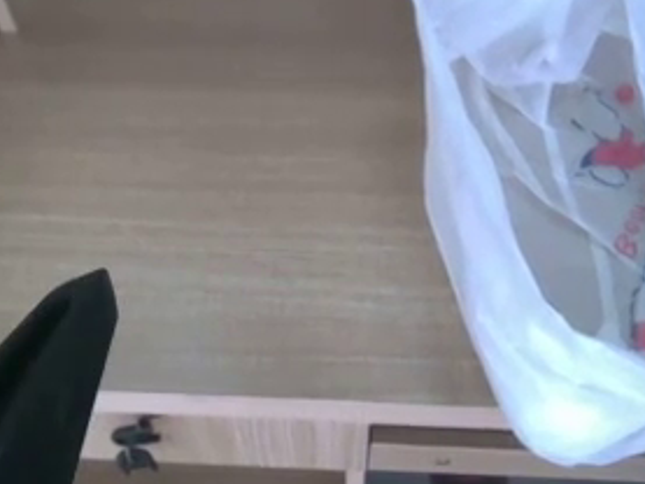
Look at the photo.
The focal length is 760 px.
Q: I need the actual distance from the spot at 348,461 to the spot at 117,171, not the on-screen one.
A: My estimate is 25.8cm.
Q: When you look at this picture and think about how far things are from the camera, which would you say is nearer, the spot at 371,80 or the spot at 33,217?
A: The spot at 33,217 is closest.
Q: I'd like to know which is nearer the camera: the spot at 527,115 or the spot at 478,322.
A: The spot at 478,322 is closer.
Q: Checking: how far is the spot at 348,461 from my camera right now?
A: 53.5cm or so.
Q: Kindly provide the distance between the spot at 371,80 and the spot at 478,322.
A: I'd say 26.3cm.
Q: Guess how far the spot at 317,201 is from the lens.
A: 52.0cm.
